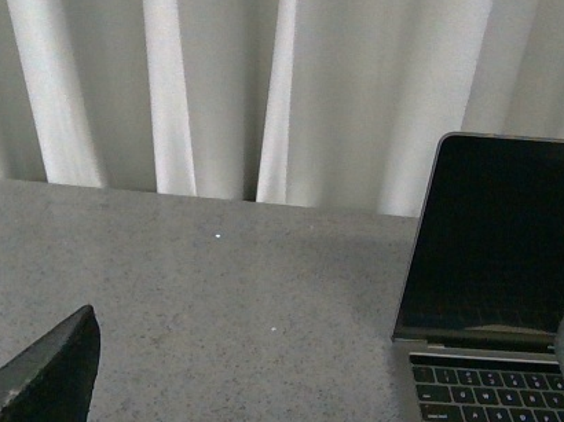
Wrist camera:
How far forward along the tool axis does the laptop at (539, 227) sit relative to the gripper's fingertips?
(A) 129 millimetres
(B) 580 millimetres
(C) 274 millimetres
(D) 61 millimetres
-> C
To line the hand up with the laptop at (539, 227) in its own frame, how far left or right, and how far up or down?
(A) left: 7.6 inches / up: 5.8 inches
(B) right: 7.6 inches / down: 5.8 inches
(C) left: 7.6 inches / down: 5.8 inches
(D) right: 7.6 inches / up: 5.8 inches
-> B
